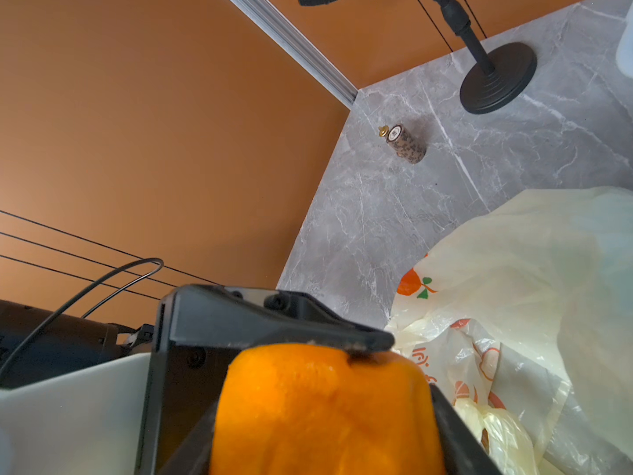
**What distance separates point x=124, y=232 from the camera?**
Approx. 26.2 inches

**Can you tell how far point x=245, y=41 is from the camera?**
Approx. 28.9 inches

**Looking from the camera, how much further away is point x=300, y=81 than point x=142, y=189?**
Approx. 5.7 inches

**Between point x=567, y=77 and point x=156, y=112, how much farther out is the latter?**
Approx. 11.2 inches

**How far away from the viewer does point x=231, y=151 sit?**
Approx. 29.5 inches

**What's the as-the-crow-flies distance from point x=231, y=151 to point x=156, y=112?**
Approx. 6.8 inches

